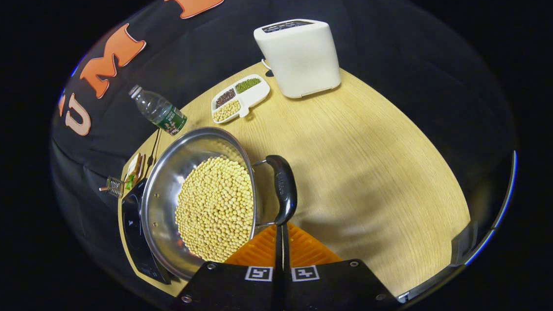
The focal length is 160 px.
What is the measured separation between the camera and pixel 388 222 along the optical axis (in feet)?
0.422

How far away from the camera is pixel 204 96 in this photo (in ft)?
1.610

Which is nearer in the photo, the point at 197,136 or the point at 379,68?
the point at 197,136

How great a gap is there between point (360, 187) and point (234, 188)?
171 millimetres

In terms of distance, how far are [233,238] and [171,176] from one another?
0.642 feet

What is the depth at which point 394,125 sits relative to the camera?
0.599ft

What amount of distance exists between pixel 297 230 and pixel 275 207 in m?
0.075

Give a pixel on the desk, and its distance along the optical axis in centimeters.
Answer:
(372, 163), 17.3 centimeters

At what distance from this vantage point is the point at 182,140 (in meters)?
0.250

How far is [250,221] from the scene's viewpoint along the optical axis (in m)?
0.183

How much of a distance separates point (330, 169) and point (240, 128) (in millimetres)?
194

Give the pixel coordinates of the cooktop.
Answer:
(134, 231)

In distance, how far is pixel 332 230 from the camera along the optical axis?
151 millimetres

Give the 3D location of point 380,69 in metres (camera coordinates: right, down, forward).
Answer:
(0.446, -0.426, 0.470)

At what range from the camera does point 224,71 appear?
1.746 feet

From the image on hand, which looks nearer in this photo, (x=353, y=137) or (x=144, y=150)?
(x=353, y=137)

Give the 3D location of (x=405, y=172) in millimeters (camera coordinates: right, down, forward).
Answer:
(160, 23, 147)

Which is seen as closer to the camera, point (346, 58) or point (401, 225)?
point (401, 225)

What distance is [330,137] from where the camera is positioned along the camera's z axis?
21.5cm
